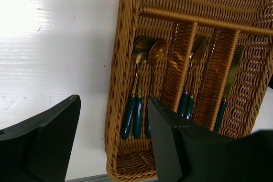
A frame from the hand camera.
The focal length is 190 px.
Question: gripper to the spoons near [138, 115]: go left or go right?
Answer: Right.

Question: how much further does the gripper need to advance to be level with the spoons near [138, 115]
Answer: 0.077 m.

